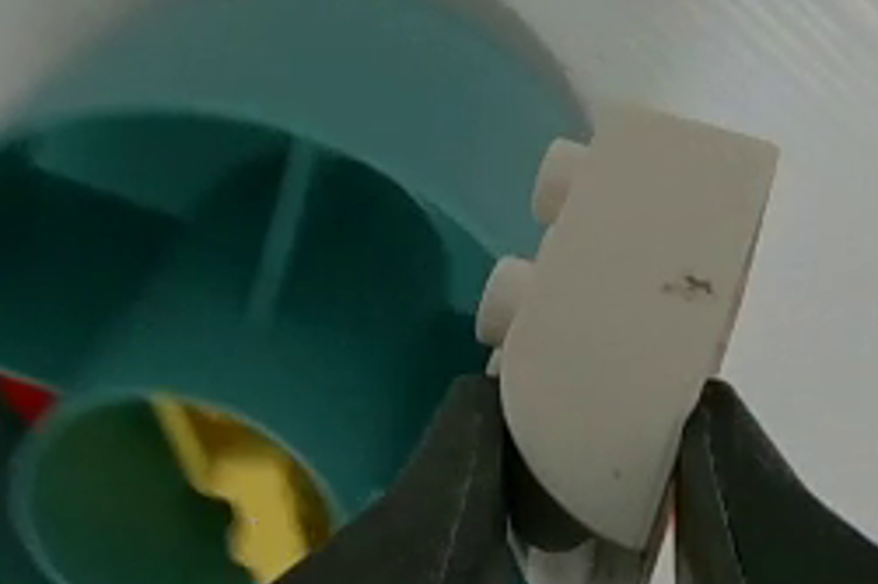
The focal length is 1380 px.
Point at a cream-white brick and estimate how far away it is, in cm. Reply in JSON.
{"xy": [638, 302], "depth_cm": 13.4}
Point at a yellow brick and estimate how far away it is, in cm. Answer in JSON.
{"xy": [253, 487], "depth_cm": 24.0}
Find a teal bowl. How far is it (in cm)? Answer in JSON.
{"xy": [71, 225], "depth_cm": 30.7}
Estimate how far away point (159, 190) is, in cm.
32.3
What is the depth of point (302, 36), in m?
0.269
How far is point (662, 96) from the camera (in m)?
0.330
